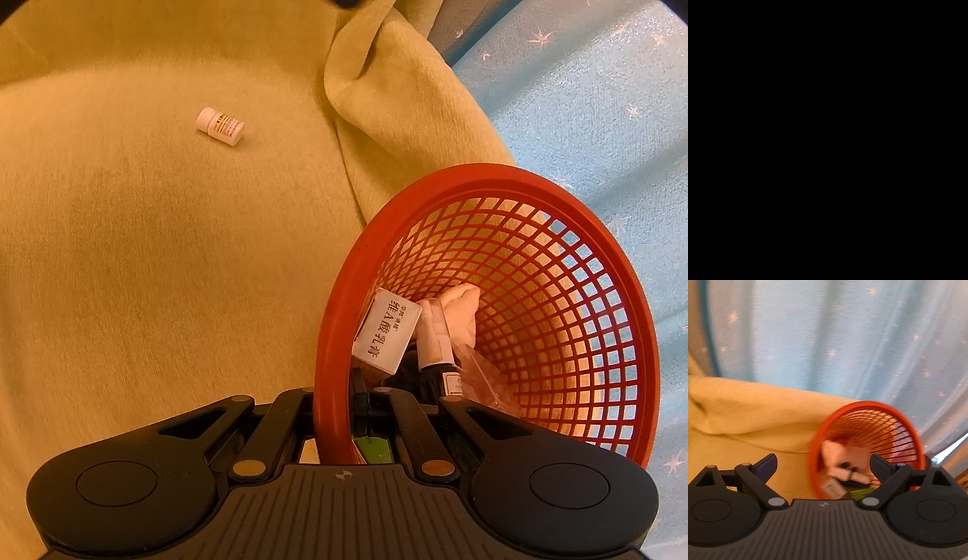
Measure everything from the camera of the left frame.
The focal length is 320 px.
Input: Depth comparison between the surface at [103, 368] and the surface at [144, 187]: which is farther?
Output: The surface at [144, 187]
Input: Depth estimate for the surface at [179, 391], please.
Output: 215 mm
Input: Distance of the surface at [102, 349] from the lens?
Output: 193 mm
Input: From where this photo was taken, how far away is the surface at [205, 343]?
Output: 234 mm
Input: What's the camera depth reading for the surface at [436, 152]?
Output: 207 mm
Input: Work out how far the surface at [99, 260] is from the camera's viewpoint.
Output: 204 mm
